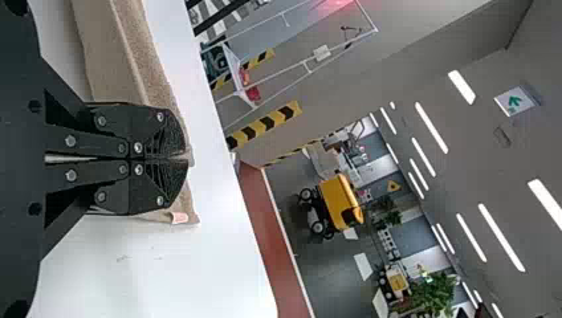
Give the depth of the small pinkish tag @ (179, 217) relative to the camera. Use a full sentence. Measured from the camera, the small pinkish tag @ (179, 217) is 1.3 feet away.
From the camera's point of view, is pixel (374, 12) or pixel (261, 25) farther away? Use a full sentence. Of pixel (261, 25) and pixel (374, 12), the one sitting further away is pixel (261, 25).
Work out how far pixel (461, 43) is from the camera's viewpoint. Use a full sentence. From the lens, pixel (461, 43) is about 7.7 feet away.
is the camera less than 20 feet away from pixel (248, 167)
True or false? true
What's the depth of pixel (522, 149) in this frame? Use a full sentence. The range from the camera to pixel (522, 149) is 10.5 feet.
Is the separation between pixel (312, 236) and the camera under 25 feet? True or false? true
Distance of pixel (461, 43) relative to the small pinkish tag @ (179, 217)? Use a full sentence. The 3D distance between the small pinkish tag @ (179, 217) and pixel (461, 43) comes to 8.9 feet.
